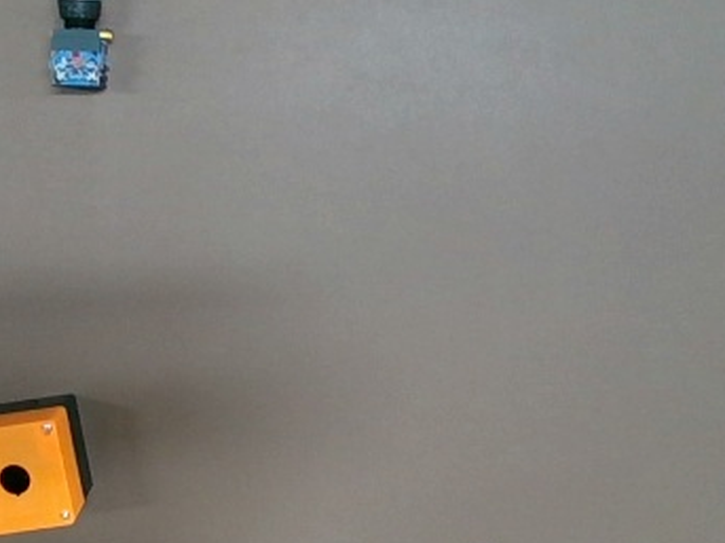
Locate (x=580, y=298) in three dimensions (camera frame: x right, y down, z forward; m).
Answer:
(0.162, 0.021, 0.639)

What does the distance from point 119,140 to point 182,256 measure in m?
0.097

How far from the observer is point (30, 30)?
562 millimetres

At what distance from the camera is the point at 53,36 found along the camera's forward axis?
0.540 metres

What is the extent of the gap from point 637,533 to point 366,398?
0.245 metres

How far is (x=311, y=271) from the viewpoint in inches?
24.11

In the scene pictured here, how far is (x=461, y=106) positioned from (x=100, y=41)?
0.857 ft

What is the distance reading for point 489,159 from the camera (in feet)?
2.016

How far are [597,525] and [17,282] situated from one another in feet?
1.606

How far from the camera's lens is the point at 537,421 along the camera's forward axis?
2.137 ft

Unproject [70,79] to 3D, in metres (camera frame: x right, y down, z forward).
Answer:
(-0.202, -0.133, 0.547)

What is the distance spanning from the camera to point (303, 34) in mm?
585

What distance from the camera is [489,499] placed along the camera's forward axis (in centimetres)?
65.8

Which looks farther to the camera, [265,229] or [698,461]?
[698,461]

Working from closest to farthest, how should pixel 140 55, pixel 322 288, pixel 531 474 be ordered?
pixel 140 55 → pixel 322 288 → pixel 531 474

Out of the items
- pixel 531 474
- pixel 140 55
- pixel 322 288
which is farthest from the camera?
pixel 531 474

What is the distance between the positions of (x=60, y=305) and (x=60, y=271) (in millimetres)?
26

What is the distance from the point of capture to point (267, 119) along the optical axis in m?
0.591

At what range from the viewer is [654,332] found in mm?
649

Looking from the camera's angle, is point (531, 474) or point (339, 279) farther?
point (531, 474)

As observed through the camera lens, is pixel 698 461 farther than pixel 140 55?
Yes

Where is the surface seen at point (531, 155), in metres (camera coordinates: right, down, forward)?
(0.122, -0.086, 0.617)

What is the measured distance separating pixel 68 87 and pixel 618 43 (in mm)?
397
